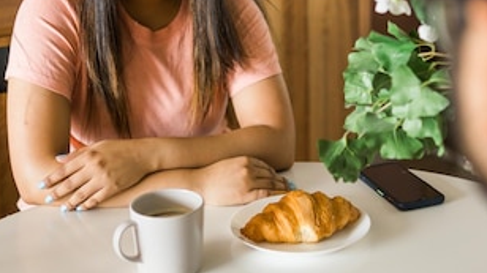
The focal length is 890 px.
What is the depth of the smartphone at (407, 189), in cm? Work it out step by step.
Opposite edges: (361, 172), (443, 202)
Actual span across the line of sight ≈ 13.8 cm
Span in pixels = √((443 − 361)² + (202 − 172)²) = 87 px
Depth = focal length × actual span ÷ span in pixels = 890 × 13.8 ÷ 87 = 141.2 cm
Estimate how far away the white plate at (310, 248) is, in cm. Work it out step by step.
Opposite edges: (230, 221), (370, 228)
Actual span across the line of sight ≈ 19.2 cm
Span in pixels = √((370 − 230)² + (228 − 221)²) = 140 px
Depth = focal length × actual span ÷ span in pixels = 890 × 19.2 ÷ 140 = 122.1 cm
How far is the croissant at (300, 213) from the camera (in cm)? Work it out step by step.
Opposite edges: (249, 218), (359, 218)
Actual span across the line of sight ≈ 15.0 cm
Span in pixels = 359 − 249 = 110 px
Depth = focal length × actual span ÷ span in pixels = 890 × 15.0 ÷ 110 = 121.4 cm
